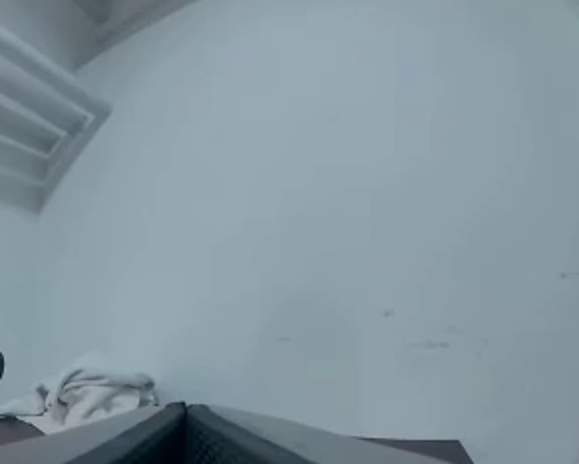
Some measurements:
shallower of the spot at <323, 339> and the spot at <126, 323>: the spot at <323, 339>
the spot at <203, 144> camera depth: 1134mm
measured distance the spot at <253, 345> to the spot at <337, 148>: 670mm
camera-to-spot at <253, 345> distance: 894mm
